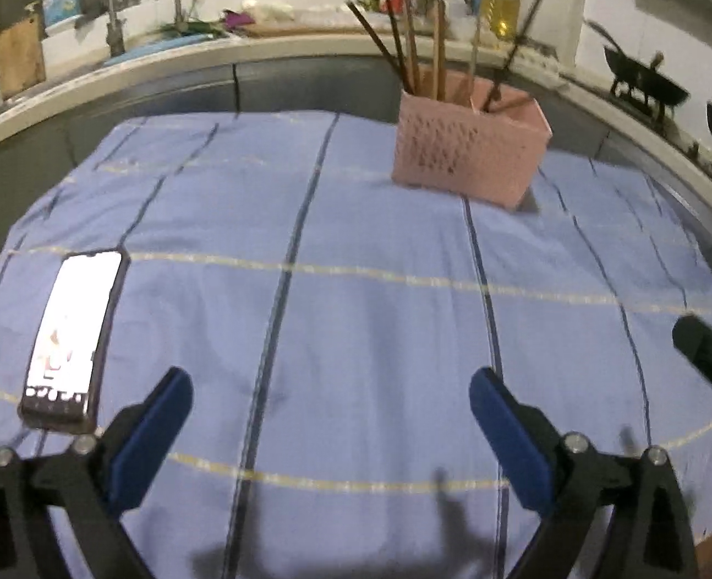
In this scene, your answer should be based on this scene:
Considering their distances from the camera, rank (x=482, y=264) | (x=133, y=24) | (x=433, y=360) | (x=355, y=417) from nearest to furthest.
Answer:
(x=355, y=417)
(x=433, y=360)
(x=482, y=264)
(x=133, y=24)

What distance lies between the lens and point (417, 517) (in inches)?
6.46

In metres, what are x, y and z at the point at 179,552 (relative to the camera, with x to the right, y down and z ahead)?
(-0.096, 0.151, 0.130)

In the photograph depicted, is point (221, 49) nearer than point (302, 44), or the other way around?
point (221, 49)

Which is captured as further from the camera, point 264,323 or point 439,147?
point 439,147

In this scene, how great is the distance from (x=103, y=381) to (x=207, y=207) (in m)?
0.189

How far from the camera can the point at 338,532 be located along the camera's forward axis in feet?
0.508

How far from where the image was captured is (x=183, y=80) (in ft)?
1.665

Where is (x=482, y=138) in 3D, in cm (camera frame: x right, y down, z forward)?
(13.0, -15.1, 30.5)

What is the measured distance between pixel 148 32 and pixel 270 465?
1.199 m

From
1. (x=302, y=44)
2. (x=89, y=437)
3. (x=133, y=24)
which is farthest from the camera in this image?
(x=133, y=24)

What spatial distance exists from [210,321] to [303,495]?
0.440 ft

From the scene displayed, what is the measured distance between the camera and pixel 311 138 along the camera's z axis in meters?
0.416

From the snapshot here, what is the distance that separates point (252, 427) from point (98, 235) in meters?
0.246

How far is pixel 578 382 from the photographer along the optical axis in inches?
8.88

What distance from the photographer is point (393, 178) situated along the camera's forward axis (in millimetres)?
365

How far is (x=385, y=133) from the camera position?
1.506 feet

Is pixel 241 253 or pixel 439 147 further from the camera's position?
pixel 439 147

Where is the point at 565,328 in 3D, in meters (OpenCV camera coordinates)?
(0.186, 0.034, 0.259)

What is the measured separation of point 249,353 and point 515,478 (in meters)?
0.180

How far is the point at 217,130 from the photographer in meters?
0.416

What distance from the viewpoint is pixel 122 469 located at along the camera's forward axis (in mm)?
57

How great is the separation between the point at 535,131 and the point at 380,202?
182mm
